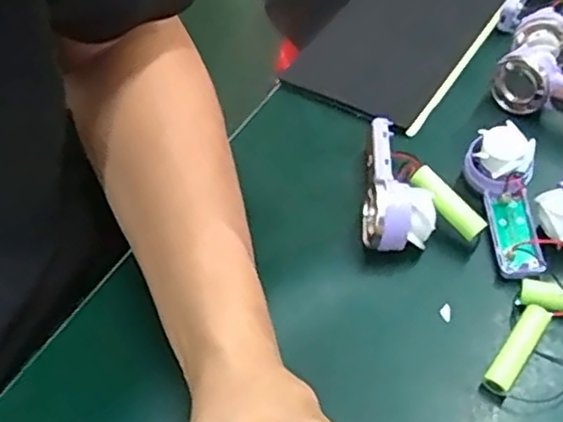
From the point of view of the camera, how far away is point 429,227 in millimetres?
369

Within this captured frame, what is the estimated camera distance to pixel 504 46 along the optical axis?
1.629ft

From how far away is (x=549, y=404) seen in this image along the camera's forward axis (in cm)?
32.9

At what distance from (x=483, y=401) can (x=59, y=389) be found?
8.28 inches

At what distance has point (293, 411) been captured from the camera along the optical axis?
0.262 m

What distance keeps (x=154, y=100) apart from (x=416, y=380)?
0.664ft

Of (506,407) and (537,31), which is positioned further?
(537,31)

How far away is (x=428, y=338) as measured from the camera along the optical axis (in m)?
0.357

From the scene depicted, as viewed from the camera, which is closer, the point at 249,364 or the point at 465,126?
the point at 249,364

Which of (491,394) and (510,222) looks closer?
(491,394)

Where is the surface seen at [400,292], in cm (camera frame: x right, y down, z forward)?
(6.8, 4.6, 37.7)

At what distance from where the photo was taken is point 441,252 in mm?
399

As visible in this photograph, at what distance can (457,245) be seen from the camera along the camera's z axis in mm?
401

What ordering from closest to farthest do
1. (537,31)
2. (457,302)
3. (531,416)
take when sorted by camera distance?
(531,416) → (457,302) → (537,31)

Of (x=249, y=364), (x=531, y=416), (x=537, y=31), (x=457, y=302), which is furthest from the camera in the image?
(x=537, y=31)

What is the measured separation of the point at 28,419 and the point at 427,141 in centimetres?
29.0

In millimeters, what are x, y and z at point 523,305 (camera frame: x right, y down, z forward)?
(131, 51, 355)

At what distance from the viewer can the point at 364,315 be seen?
363mm

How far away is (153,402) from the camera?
12.72 inches

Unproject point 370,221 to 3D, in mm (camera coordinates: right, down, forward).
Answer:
(52, 6, 388)

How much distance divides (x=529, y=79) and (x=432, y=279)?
15.5 cm

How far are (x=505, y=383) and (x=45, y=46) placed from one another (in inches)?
10.27

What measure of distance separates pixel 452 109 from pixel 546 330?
0.186 metres
